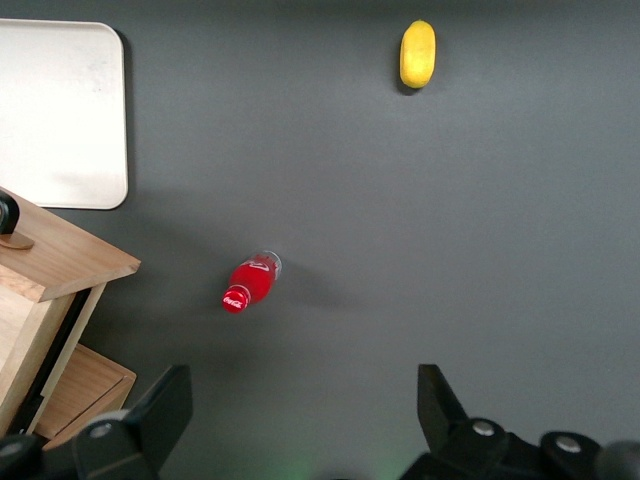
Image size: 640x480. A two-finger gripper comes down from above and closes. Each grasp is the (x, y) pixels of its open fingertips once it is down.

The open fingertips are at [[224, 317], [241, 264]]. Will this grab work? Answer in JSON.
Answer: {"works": true}

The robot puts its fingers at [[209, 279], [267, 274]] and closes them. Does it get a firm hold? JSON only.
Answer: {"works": false, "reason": "slips"}

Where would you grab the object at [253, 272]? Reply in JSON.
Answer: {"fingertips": [[232, 320], [233, 265]]}

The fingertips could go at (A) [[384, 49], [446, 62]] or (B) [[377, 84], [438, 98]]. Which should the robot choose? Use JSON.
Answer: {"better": "A", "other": "slips"}

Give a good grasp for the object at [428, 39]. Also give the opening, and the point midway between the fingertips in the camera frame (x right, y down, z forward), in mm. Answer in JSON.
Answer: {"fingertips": [[392, 55], [438, 56]], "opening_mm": 65, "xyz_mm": [127, -259, 536]}

